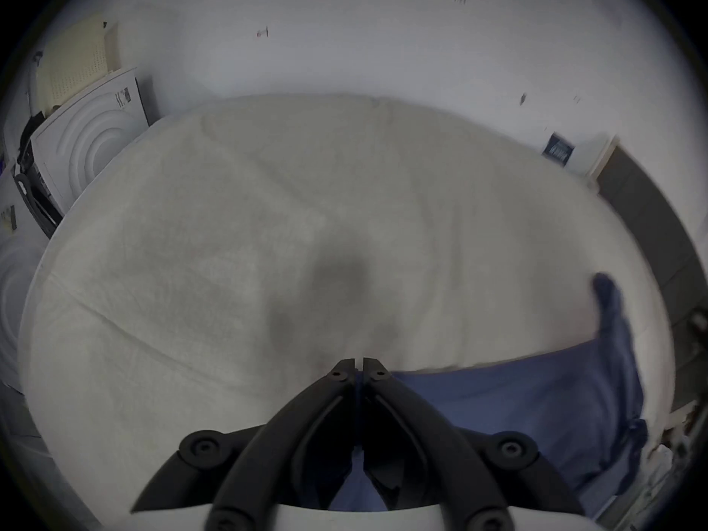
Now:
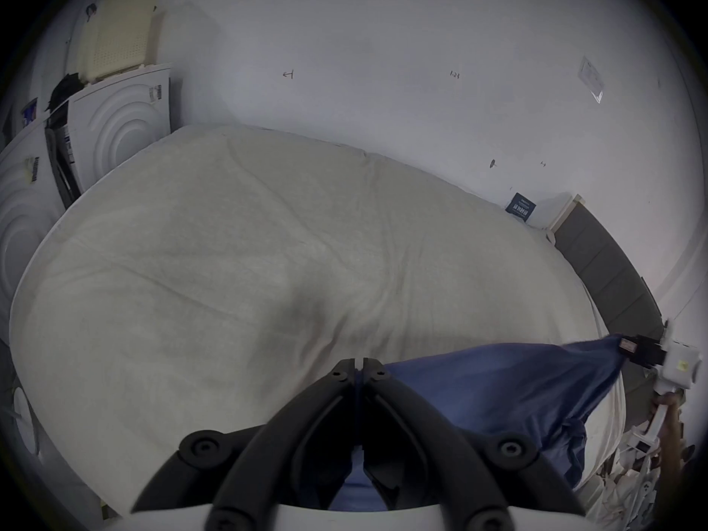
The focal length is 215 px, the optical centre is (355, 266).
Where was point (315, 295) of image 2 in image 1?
[318, 308]
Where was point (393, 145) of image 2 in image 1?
[404, 87]
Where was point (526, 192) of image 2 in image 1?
[564, 132]
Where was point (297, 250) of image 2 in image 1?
[283, 231]
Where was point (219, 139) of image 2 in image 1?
[194, 119]
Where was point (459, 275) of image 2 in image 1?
[530, 238]
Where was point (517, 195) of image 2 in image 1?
[554, 136]
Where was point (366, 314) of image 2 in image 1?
[415, 331]
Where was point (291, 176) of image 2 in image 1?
[277, 133]
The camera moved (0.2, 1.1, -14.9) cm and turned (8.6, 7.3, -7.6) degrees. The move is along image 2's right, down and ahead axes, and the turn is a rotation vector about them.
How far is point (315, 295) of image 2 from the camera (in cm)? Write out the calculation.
In image 1: (318, 308)
Lens distortion: small
Without the rotation = (318, 308) rotated by (-8.6, -7.3, 7.6) degrees = (279, 337)
Parallax in y = 337 - 295 = 42 px
Pixels from centre = 337 - 266 = 71 px
Depth = (focal length * move down - pixels from centre * move ahead) / parallax = (215 * 1.1 - 71 * (-14.9)) / 42 = (236.5 - (-1057.9)) / 42 = 1294.4 / 42 = 30.8 cm
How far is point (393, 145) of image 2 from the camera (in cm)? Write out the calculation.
In image 1: (404, 87)
Lens distortion: too large to triangulate
Depth by eye: about 83.2 cm
